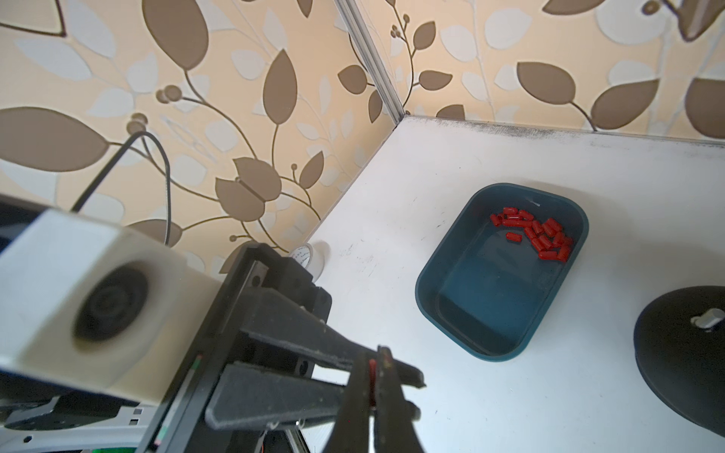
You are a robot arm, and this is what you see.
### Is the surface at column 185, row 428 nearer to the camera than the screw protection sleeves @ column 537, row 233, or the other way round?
The surface at column 185, row 428.

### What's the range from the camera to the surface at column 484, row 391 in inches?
13.6 inches.

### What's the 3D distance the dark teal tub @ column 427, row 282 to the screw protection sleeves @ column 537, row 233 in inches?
7.4 inches.

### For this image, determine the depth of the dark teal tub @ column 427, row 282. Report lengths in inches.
16.4 inches.

